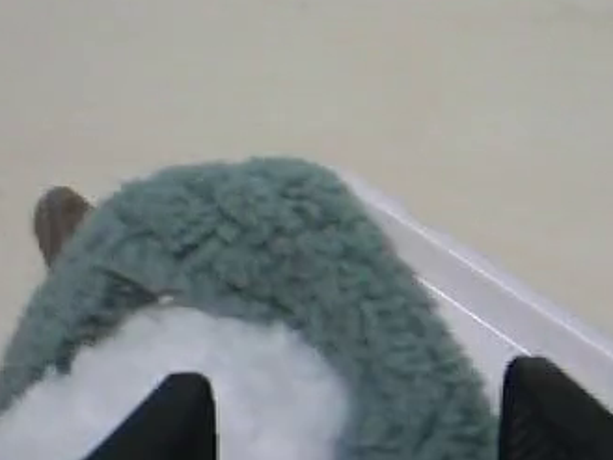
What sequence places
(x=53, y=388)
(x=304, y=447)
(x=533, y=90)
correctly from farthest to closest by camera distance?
1. (x=533, y=90)
2. (x=53, y=388)
3. (x=304, y=447)

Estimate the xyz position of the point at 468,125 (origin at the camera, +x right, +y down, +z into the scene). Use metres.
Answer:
(0.069, -0.044, 0.387)

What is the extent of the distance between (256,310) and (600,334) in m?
0.199

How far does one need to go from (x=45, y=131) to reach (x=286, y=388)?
32.1 cm

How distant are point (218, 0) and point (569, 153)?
19.2cm

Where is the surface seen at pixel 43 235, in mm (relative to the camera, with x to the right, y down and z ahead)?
(-68, 1, 239)

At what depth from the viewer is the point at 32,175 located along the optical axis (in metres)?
0.435

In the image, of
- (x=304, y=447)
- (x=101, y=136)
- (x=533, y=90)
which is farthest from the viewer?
(x=101, y=136)

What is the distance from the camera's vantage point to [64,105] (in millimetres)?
450

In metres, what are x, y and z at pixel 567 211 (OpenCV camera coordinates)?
(0.102, -0.007, 0.358)

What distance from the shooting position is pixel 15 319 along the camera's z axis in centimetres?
40.1

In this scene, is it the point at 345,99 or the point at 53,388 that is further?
the point at 345,99

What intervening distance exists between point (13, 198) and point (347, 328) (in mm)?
310

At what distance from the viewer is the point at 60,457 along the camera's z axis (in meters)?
0.163

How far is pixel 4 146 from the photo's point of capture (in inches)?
17.61

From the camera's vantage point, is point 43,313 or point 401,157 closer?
point 43,313

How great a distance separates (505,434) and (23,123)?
15.13 inches

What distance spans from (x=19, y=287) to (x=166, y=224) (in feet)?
0.835

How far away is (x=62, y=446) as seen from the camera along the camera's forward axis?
16.4cm

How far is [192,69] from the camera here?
0.440 meters

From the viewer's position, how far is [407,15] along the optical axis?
1.387ft

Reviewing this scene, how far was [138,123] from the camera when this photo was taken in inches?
17.05

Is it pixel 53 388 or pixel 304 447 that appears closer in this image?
pixel 304 447
